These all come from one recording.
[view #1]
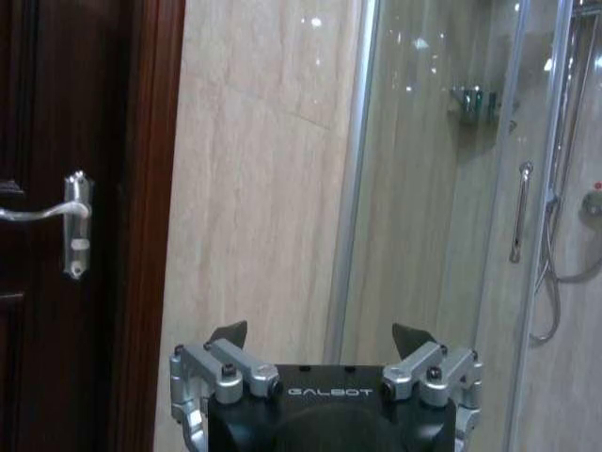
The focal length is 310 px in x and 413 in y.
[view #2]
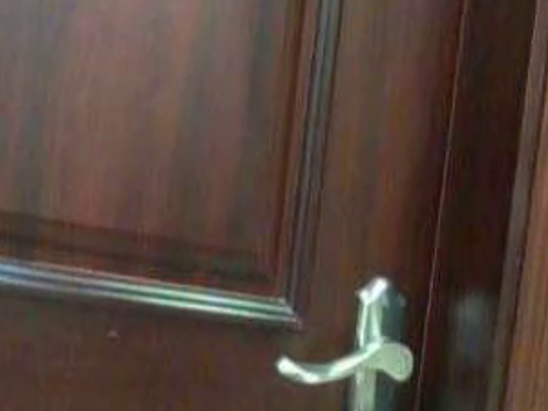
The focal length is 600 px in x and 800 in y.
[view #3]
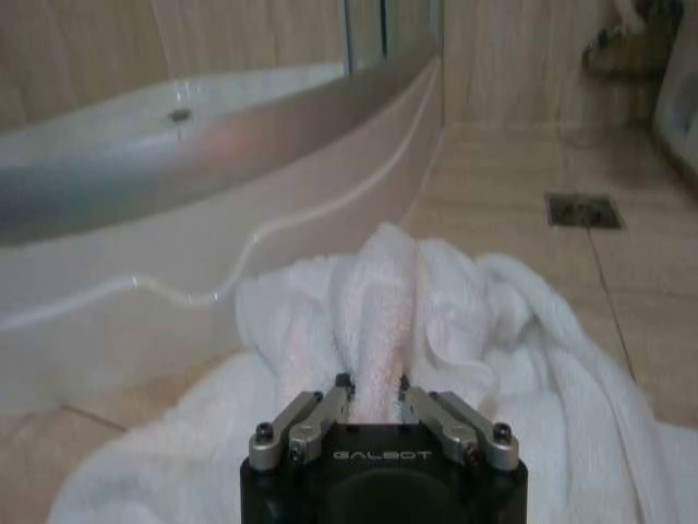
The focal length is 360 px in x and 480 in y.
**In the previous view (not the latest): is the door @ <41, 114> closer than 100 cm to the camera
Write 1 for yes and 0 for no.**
1

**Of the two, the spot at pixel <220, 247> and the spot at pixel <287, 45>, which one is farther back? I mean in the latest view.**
Of the pair the spot at pixel <220, 247> and the spot at pixel <287, 45>, the one farther out is the spot at pixel <287, 45>.

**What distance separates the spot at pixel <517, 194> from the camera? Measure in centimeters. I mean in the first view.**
The spot at pixel <517, 194> sits 66.2 cm from the camera.

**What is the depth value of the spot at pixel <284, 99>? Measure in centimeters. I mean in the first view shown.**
The camera sees the spot at pixel <284, 99> at a depth of 78.7 cm.

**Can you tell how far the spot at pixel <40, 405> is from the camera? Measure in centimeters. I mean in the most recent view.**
The distance from the camera to the spot at pixel <40, 405> is 42.7 cm.

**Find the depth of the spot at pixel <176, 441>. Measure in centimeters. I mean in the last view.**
In camera coordinates, the spot at pixel <176, 441> has a depth of 28.0 cm.

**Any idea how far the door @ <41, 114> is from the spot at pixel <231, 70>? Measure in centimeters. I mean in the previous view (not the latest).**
The segment joining the door @ <41, 114> and the spot at pixel <231, 70> has a length of 16.3 cm.

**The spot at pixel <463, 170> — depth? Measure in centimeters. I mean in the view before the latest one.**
The depth of the spot at pixel <463, 170> is 55.7 cm.

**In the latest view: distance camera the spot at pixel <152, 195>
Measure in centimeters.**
The range from the camera to the spot at pixel <152, 195> is 39.0 cm.

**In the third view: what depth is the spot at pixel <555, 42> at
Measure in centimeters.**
The spot at pixel <555, 42> appears at a camera distance of 77.9 cm.

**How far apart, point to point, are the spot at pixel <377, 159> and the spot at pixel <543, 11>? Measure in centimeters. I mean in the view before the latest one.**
Measured in 3D, the distance from the spot at pixel <377, 159> to the spot at pixel <543, 11> is 15.8 cm.

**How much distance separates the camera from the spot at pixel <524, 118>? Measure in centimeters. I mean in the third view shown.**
The spot at pixel <524, 118> appears at a camera distance of 84.5 cm.

